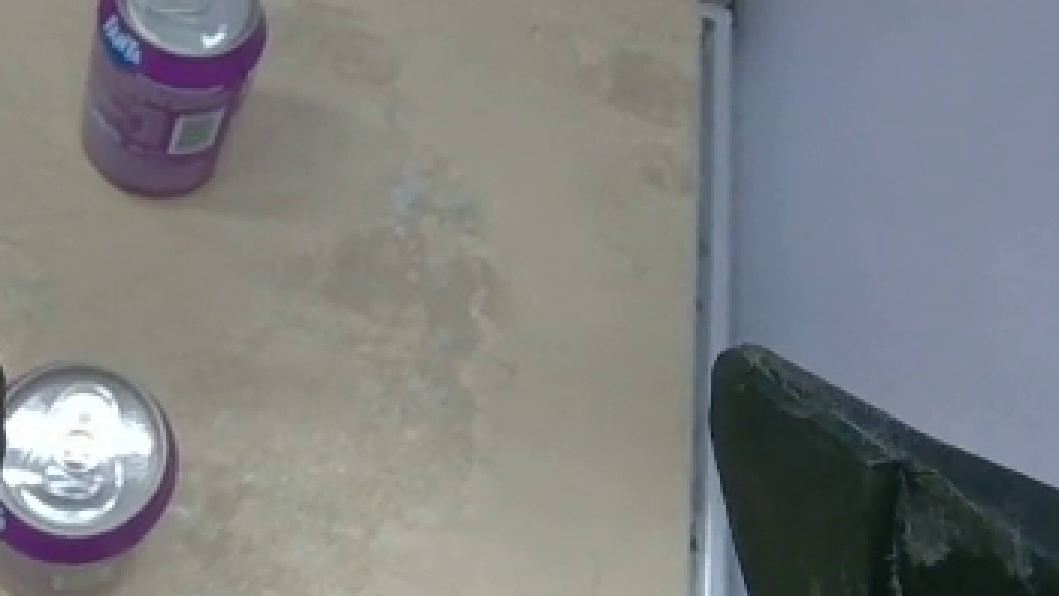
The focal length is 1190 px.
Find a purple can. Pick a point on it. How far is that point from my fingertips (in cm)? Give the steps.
Where the fingertips would meet: pixel (355, 369), depth ≈ 15.0 cm
Purple can: pixel (180, 16), depth ≈ 43.7 cm
Forward = object depth − fingertip depth = 43.7 − 15.0 = 28.7 cm
Right of the fingertips ≈ -6.7 cm
Down from the fingertips ≈ -9.9 cm
Straight-line distance = √(forward² + right² + down²) = √(28.7² + (-6.7)² + (-9.9)²) = 31.1 cm
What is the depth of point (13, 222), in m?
0.51
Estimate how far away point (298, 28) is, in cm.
58.9
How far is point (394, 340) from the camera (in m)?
0.54
